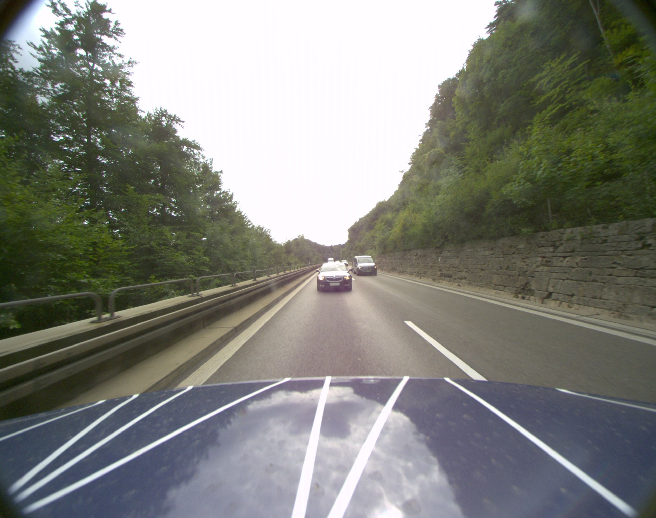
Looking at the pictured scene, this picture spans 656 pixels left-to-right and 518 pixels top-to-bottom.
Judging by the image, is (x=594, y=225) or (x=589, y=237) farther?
(x=594, y=225)

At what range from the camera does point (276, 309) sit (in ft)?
26.6

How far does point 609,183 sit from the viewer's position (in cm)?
782

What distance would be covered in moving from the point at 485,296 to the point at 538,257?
7.98 feet

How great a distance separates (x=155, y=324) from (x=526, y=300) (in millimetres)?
10059

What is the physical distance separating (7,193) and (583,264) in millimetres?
14377

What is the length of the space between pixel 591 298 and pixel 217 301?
9.38m

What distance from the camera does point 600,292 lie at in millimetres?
5627

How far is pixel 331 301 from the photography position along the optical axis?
30.9 feet

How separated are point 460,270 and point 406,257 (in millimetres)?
9076

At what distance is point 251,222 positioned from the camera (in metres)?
39.7

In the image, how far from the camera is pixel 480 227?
34.9 feet

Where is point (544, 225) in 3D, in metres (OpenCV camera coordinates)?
(7.59, -1.28, 8.14)

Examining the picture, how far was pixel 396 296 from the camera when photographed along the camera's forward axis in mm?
10121

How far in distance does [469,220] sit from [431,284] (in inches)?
163

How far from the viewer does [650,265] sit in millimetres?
4871

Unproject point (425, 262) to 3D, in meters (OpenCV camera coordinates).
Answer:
(6.87, 0.06, 16.45)

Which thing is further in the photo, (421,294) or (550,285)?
(421,294)

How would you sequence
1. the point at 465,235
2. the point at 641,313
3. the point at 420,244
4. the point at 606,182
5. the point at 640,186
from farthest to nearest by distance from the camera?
the point at 420,244 → the point at 465,235 → the point at 606,182 → the point at 640,186 → the point at 641,313

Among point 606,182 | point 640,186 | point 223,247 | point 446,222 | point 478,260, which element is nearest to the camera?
point 640,186

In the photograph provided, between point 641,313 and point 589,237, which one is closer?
point 641,313

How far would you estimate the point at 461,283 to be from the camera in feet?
37.9

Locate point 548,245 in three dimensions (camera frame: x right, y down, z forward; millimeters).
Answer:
(6973, -520, 7342)
